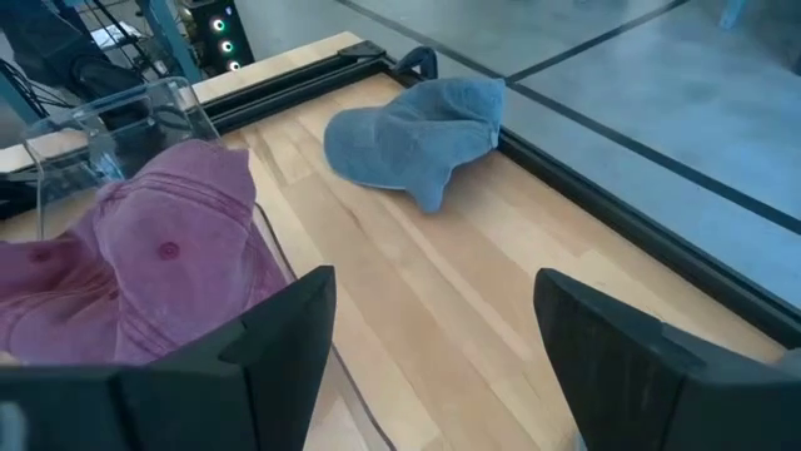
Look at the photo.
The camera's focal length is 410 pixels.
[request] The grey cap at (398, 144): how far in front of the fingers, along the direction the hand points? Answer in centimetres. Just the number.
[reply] 32
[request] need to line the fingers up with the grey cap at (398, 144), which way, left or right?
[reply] left
